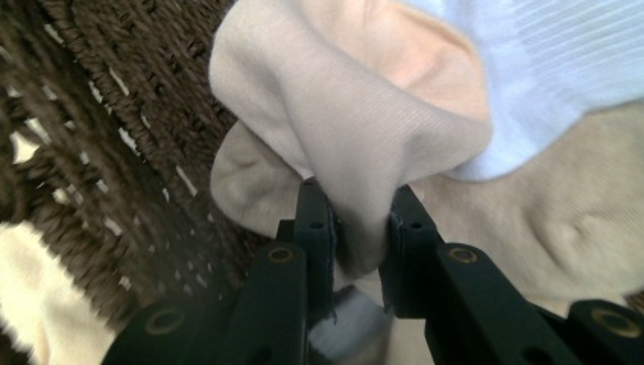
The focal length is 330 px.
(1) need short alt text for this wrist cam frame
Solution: A black two-jaw gripper pinches soft beige fabric beside a dark brown woven surface.
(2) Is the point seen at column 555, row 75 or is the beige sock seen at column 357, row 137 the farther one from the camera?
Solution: point seen at column 555, row 75
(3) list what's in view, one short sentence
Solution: Black gripper jaws, beige fabric items, a pale bluish-white ribbed fabric and a dark brown woven basket.
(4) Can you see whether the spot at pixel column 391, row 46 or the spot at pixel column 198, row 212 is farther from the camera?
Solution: spot at pixel column 198, row 212
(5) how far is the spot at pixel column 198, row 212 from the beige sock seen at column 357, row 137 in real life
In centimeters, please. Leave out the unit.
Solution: 9.2
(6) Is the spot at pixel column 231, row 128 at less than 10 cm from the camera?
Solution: no
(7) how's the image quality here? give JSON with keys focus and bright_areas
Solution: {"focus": "somewhat soft", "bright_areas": "pale fabric at upper right and the light patch at lower left"}
